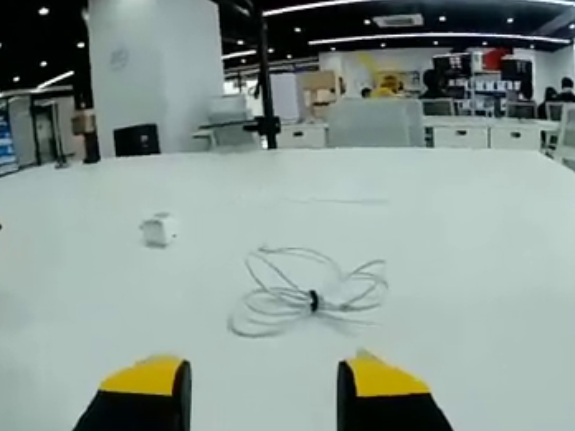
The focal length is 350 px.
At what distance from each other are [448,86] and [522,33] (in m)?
2.378

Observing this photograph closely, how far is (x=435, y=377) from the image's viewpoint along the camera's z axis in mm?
182

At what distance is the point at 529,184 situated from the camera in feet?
1.859

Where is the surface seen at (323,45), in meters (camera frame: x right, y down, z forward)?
(0.625, -2.790, 5.258)

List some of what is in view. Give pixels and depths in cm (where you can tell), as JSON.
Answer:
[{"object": "white table", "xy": [522, 251], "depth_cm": 31.5}, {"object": "small white charger adapter", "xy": [159, 228], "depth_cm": 41.0}, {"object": "white Type-C cable", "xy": [306, 288]}]

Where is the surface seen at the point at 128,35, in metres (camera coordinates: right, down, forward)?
(-1.427, -1.619, 2.610)

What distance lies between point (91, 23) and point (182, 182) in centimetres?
305.3

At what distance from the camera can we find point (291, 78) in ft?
8.285

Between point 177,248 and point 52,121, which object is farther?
point 52,121

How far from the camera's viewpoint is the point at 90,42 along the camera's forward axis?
2727mm

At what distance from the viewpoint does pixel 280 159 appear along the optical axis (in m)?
1.035

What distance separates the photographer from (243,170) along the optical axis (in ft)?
2.911

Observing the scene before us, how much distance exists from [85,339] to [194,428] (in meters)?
0.131

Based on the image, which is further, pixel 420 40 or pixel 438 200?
pixel 420 40

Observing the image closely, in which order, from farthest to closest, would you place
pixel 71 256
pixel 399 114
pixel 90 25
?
1. pixel 90 25
2. pixel 399 114
3. pixel 71 256

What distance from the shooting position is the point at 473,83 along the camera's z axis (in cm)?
435.6

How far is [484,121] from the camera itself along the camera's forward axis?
87.66 inches

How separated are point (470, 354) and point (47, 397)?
0.899 feet
